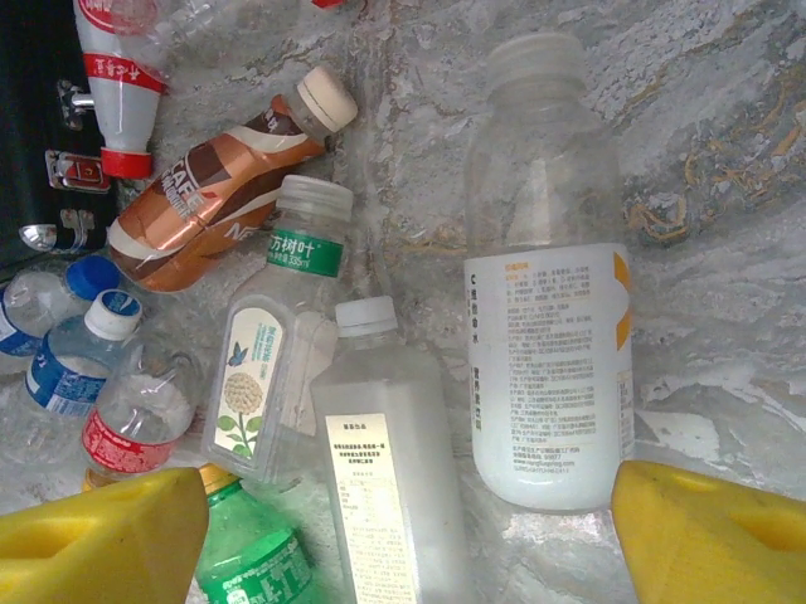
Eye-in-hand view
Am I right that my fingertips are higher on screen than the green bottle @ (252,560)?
yes
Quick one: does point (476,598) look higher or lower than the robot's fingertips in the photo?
lower
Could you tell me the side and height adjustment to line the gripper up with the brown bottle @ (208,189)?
10.6 centimeters to the left / 1.5 centimeters up
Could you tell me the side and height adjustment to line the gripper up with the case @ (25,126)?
25.2 centimeters to the left / 4.0 centimeters up
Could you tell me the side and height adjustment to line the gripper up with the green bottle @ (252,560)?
9.0 centimeters to the left / 18.6 centimeters down
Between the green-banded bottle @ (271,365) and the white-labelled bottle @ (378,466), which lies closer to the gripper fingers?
the white-labelled bottle
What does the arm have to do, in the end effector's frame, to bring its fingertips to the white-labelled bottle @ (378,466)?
1.3 centimeters to the left / 9.4 centimeters down / 10.4 centimeters forward
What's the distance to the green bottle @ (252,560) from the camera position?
28.5 centimeters
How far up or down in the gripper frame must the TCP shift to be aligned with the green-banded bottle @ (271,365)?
6.2 centimeters down
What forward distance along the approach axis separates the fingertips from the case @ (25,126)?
27.4 centimeters
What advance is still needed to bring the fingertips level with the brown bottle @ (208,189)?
19.5 centimeters
